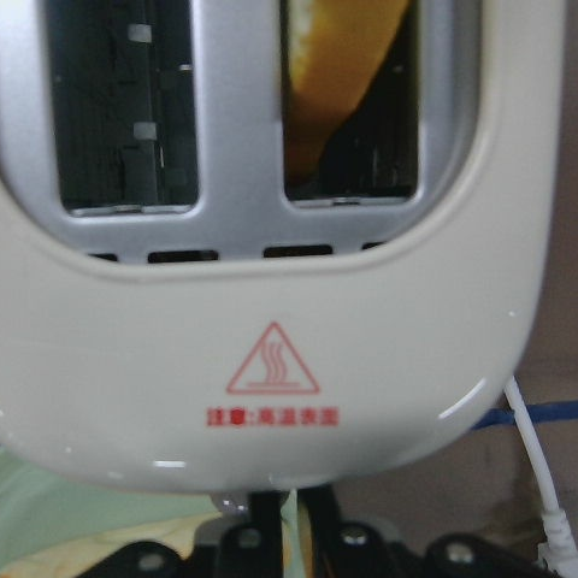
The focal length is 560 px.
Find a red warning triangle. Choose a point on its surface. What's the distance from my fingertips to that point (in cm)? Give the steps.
Where the fingertips would meet: pixel (286, 494), depth ≈ 16.0 cm
Red warning triangle: pixel (272, 367), depth ≈ 10.6 cm
Forward = object depth - fingertip depth = 10.6 - 16.0 = -5.4 cm
Right of the fingertips ≈ -0.6 cm
Down from the fingertips ≈ -4.4 cm
Total distance = √(forward² + right² + down²) = √((-5.4)² + (-0.6)² + (-4.4)²) = 7.0 cm
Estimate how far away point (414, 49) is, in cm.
10.5
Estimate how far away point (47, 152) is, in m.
0.10
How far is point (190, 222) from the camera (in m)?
0.11
